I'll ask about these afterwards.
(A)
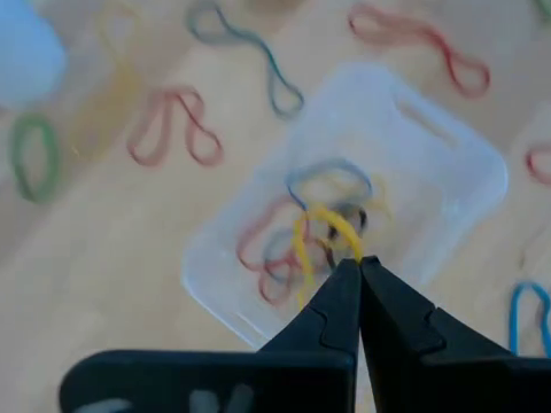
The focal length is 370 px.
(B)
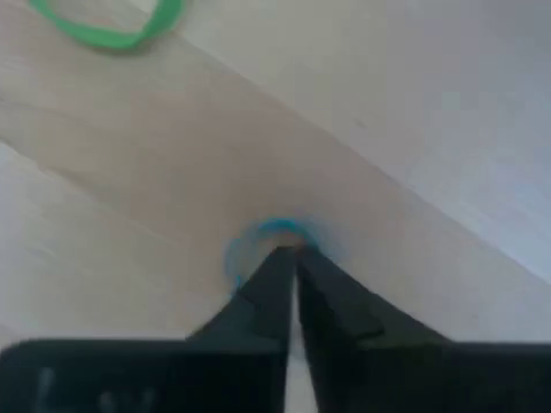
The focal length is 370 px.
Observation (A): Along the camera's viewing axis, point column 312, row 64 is 0.340 m out.
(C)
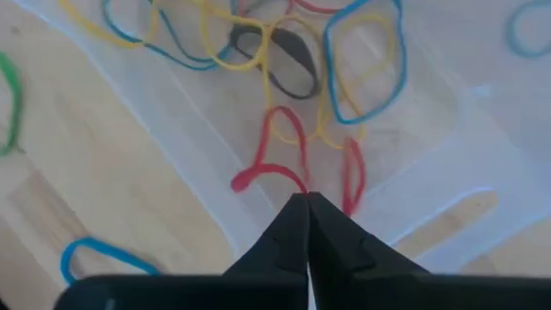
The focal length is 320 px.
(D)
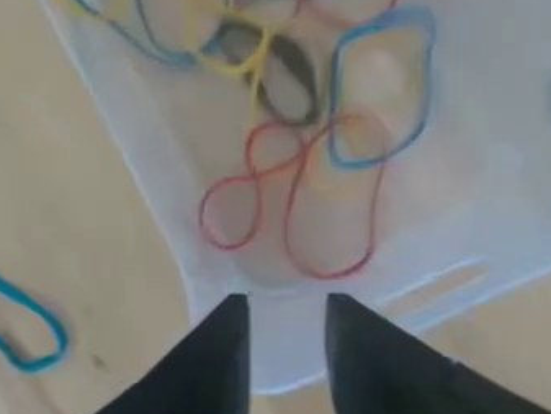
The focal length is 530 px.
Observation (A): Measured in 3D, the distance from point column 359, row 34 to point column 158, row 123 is 0.202 m.
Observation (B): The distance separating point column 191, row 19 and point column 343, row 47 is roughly 0.037 m.
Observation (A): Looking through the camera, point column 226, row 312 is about 0.308 m away.
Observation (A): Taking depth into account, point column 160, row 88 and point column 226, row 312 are 0.208 m apart.
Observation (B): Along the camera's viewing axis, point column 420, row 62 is 0.096 m out.
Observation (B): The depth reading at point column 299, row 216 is 0.099 m.
